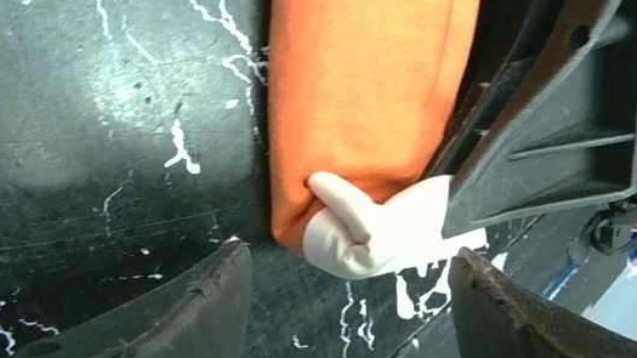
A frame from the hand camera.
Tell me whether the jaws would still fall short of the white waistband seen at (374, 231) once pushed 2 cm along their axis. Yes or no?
No
